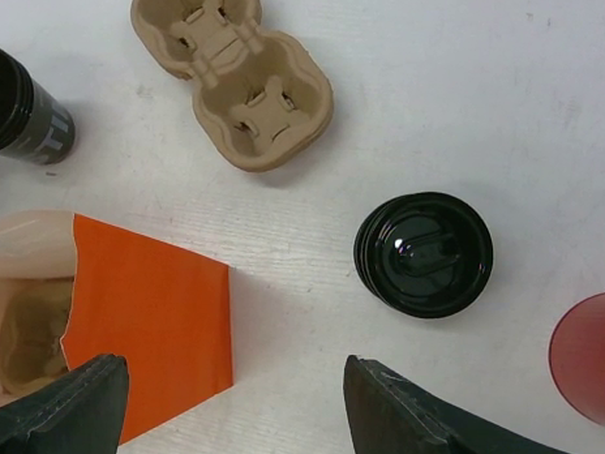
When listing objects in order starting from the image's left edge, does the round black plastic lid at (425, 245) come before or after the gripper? After.
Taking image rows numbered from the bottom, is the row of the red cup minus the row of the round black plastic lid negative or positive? Negative.
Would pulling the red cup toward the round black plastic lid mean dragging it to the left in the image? Yes.
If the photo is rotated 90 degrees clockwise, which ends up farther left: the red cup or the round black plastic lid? The red cup.
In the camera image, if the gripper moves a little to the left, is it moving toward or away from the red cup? Away from.
